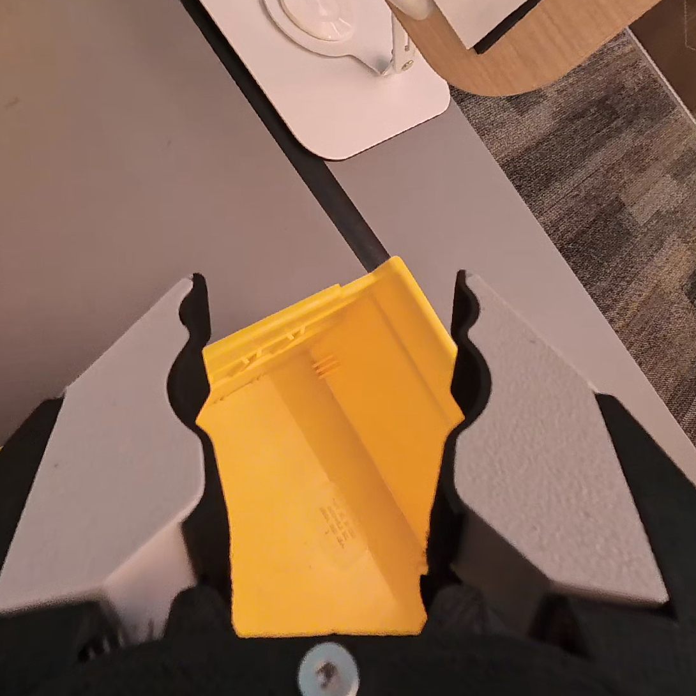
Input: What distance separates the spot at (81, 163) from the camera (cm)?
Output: Depth: 27.6 cm.
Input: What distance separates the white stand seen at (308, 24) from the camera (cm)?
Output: Depth: 36.2 cm.
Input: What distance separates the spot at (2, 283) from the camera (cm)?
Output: Depth: 24.6 cm.
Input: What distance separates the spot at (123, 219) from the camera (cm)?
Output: Depth: 27.9 cm.
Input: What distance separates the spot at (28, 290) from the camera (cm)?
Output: Depth: 25.0 cm.
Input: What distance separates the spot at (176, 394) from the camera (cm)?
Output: Depth: 9.4 cm.
